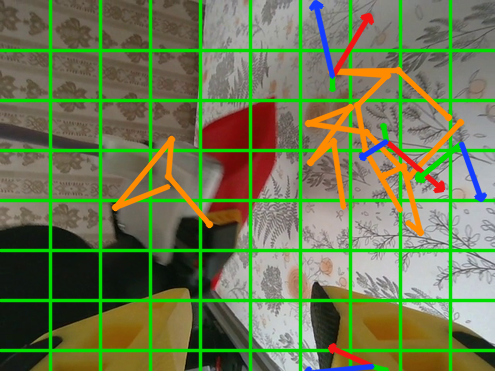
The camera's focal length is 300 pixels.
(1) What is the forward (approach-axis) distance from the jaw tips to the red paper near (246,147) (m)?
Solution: 0.169
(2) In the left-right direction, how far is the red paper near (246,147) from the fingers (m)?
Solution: left by 0.003
